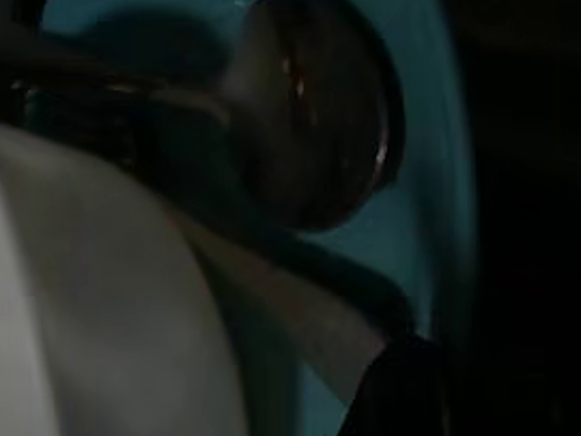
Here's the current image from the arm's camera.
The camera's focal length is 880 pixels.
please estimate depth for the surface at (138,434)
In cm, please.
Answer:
11.1
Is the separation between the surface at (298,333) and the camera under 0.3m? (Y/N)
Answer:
Y
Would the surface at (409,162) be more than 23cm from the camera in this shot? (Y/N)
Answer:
N
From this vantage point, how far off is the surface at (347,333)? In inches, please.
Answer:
4.5
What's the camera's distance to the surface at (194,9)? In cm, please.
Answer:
16.0
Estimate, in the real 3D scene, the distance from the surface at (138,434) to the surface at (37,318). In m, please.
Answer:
0.019
